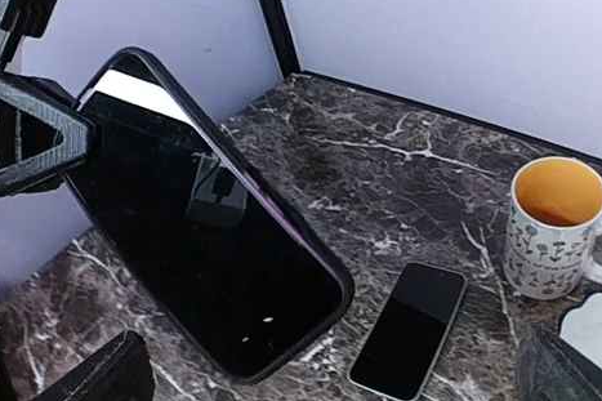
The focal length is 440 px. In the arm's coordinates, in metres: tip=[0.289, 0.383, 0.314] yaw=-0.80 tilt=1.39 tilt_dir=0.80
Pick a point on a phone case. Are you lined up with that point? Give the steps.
Phone case: at (200, 117)
Going straight down, the gripper lands: below the picture
Error right in the picture ≈ -0.052 m
Error up in the picture ≈ 0.098 m
Picture right, in the arm's axes = (cos(yaw), sin(yaw)) = (cos(-0.80), sin(-0.80)) = (0.697, -0.717)
Picture up, in the arm's axes = (-sin(yaw), cos(yaw)) = (0.717, 0.697)
Move = error right × picture right + error up × picture up = -0.052 × (0.697, -0.717) + 0.098 × (0.717, 0.697) = (0.034, 0.106) m
New position = tip + move = (0.289, 0.383) + (0.034, 0.106) = (0.323, 0.489) m
Distance to move = √(0.034² + 0.106²) = 0.111 m
Lined up (within 0.02 m)? 0.111 ≥ 0.02, so no
